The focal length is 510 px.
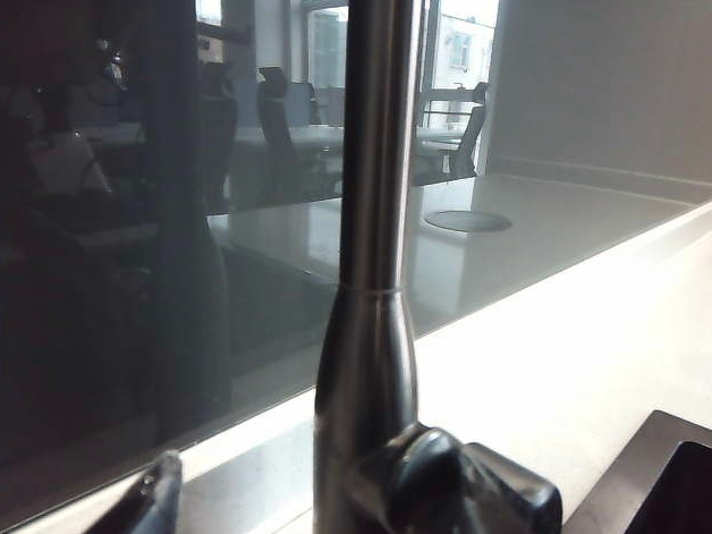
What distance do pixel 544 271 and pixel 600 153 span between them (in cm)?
13.9

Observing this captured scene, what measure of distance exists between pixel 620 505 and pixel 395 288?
0.660 feet

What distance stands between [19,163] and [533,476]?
20.1cm

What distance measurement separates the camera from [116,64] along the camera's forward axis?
19.0 centimetres

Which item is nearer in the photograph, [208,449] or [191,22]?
[191,22]

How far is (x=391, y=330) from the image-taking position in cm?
18.6

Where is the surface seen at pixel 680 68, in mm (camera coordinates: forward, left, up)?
(627, -399, 244)

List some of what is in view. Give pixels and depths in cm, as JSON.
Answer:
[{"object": "pipe", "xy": [373, 219], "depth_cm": 17.3}]

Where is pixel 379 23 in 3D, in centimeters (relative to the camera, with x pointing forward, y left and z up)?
(15.0, -0.7, 7.1)

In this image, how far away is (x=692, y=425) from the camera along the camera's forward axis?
0.352 metres

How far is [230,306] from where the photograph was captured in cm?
24.9

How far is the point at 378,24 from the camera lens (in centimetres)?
15.0

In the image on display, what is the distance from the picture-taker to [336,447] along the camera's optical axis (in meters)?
0.195

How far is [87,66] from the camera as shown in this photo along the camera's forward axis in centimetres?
18.4

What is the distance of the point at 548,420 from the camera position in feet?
1.189

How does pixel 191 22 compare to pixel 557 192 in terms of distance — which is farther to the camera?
pixel 557 192
